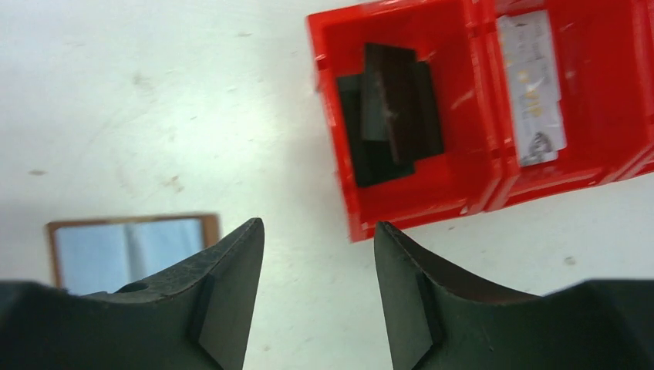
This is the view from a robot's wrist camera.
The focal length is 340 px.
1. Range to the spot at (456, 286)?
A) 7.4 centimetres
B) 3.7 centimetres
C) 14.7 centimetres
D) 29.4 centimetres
A)
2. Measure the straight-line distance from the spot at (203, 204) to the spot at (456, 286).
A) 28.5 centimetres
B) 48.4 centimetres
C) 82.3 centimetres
A)
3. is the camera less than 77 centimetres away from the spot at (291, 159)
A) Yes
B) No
A)
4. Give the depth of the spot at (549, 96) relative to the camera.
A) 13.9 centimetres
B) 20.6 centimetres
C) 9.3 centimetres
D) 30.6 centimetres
D)
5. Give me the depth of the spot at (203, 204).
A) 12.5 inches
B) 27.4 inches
A)
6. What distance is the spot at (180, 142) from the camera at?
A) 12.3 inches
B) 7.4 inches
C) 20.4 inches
A)
